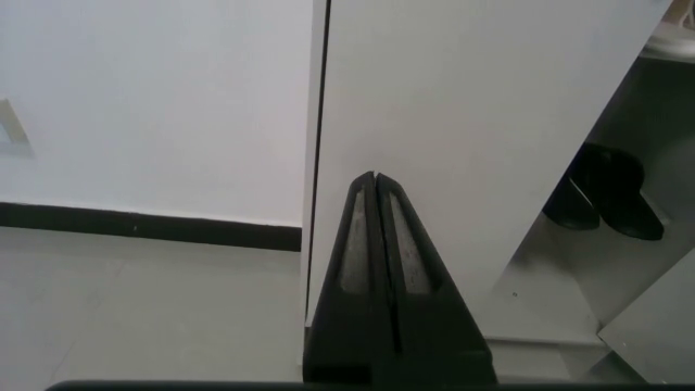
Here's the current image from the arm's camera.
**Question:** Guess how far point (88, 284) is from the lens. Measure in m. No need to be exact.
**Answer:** Looks like 0.63 m.

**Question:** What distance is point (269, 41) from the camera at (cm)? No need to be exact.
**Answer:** Somewhere near 48 cm.

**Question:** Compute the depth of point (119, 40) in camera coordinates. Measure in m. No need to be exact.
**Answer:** Estimated at 0.48 m.

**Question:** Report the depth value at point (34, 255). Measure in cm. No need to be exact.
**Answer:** The depth is 66 cm.

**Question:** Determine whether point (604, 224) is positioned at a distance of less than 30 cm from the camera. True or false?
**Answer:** False

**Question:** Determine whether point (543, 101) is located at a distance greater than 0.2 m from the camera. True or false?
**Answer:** True

